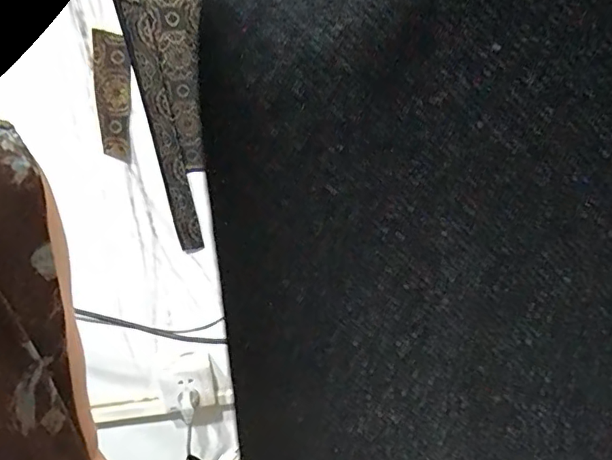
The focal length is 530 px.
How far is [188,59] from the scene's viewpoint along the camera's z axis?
732 mm

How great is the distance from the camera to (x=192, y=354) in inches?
36.00

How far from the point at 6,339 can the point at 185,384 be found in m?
0.686

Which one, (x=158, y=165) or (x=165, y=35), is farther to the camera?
(x=158, y=165)

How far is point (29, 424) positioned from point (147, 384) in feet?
2.331

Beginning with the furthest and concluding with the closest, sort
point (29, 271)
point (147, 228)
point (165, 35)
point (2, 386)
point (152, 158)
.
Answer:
point (147, 228)
point (152, 158)
point (165, 35)
point (29, 271)
point (2, 386)

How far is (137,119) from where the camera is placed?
76.6 cm

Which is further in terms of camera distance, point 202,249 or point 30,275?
point 202,249

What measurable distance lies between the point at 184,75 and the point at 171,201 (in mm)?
190

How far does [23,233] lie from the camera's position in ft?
0.870

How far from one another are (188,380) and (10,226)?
685mm

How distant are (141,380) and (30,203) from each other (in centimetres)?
71.6

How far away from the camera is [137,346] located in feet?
3.002

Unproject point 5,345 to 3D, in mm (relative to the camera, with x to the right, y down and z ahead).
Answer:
(-135, 52, 239)

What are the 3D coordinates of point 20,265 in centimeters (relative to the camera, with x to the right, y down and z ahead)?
(-14.0, 1.7, 26.0)

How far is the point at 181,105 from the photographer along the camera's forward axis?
759mm

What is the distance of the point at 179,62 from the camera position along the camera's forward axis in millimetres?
730

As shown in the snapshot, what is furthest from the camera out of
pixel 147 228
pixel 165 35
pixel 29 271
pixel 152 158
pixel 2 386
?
pixel 147 228

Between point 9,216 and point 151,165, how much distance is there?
0.550 meters

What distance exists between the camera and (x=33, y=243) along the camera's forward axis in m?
0.269

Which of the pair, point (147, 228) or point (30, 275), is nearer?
point (30, 275)

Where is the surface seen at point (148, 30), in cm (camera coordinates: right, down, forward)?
(-21.1, -26.7, 71.1)

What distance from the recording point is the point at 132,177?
83.0 cm
